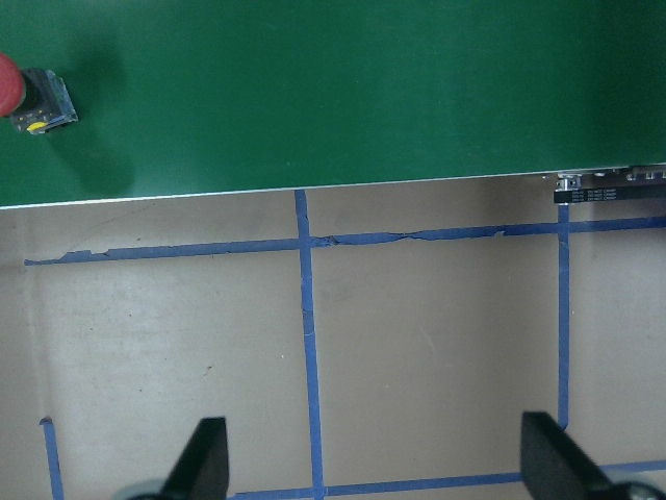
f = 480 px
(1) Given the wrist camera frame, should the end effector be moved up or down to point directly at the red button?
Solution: up
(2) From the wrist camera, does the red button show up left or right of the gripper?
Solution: left
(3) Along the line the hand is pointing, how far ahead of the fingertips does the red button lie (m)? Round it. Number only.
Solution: 0.15
